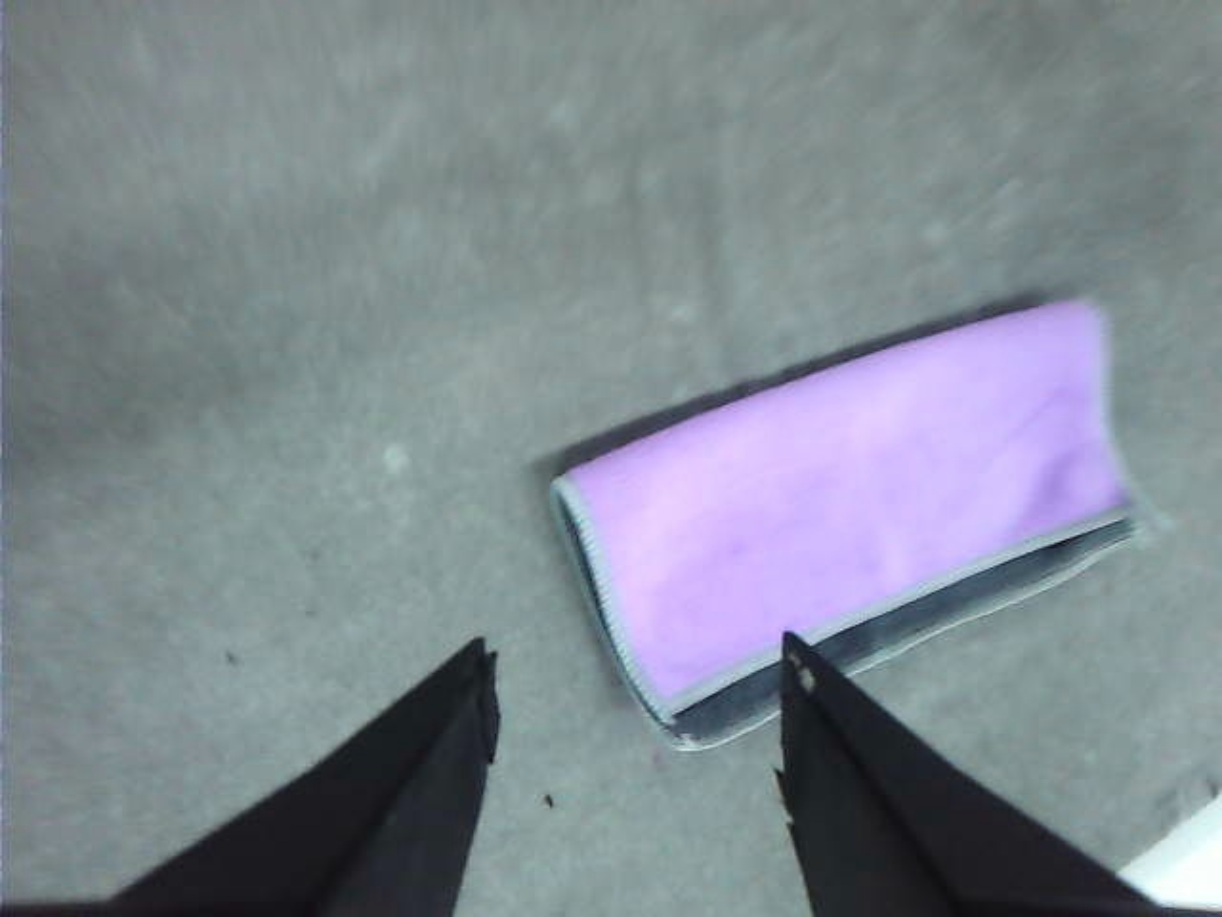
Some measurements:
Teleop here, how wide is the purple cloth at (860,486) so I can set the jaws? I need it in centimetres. 10.3 centimeters
